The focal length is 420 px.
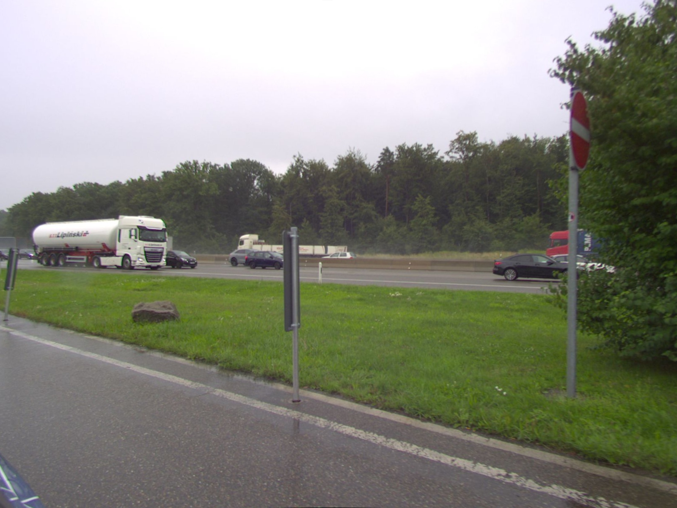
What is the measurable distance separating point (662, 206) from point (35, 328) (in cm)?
1246

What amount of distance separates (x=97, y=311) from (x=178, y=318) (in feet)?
11.8

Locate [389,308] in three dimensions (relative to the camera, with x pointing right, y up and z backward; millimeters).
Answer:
(1505, -1587, -12593)

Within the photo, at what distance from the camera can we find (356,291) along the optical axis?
16089 mm

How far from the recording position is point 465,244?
80.2 meters

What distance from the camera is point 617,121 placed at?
14.0 ft

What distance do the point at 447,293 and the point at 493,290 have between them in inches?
62.3

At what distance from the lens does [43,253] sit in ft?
120

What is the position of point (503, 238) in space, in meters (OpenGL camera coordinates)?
(30.91, 2.91, -79.58)

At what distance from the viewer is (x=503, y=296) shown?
555 inches

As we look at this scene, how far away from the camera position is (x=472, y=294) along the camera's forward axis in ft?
48.3

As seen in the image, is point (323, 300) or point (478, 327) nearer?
point (478, 327)

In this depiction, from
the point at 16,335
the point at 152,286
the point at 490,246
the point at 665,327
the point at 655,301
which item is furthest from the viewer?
the point at 490,246

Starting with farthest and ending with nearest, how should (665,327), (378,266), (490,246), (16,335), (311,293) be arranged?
1. (490,246)
2. (378,266)
3. (311,293)
4. (16,335)
5. (665,327)

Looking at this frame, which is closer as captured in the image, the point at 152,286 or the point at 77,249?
the point at 152,286

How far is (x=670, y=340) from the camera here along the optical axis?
4.55 meters

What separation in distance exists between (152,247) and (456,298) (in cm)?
2554

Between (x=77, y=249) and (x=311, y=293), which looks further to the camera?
(x=77, y=249)

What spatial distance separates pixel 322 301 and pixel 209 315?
5296 mm

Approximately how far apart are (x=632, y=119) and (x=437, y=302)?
967 cm

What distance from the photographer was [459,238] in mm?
80149

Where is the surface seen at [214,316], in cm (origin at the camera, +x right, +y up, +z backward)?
(-288, -142, -977)

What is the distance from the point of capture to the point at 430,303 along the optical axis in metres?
13.3
